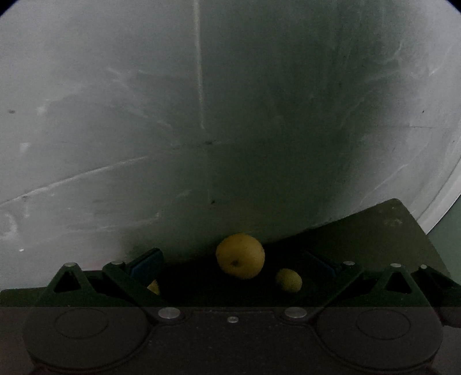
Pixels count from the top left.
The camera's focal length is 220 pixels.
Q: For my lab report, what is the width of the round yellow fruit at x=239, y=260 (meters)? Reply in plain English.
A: The real-world width of the round yellow fruit at x=239, y=260 is close to 0.049 m.
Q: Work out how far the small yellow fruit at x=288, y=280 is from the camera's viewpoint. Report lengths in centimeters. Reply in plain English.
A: In camera coordinates, the small yellow fruit at x=288, y=280 has a depth of 19.3 cm.
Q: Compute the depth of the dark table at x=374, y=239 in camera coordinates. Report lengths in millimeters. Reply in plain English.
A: The distance from the camera to the dark table at x=374, y=239 is 244 mm.
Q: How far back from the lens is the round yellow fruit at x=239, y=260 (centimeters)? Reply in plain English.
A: The round yellow fruit at x=239, y=260 sits 19.3 cm from the camera.
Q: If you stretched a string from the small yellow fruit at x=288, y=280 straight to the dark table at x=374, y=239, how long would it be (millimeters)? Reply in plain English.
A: The direct distance between the small yellow fruit at x=288, y=280 and the dark table at x=374, y=239 works out to 154 mm.
